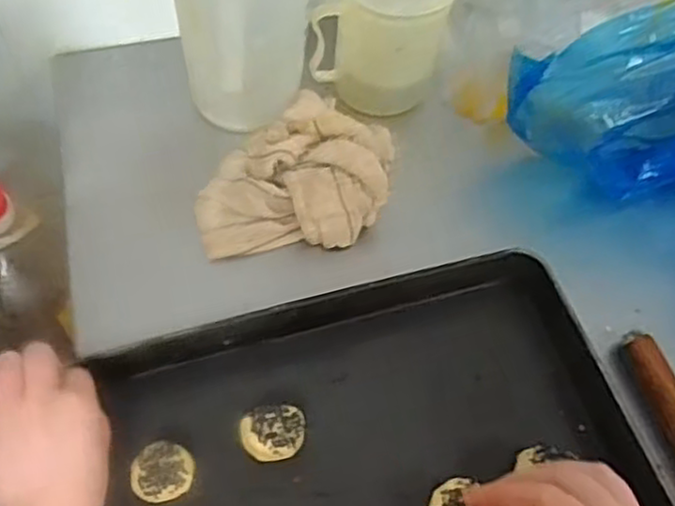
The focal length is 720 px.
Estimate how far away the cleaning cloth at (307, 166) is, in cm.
62.0
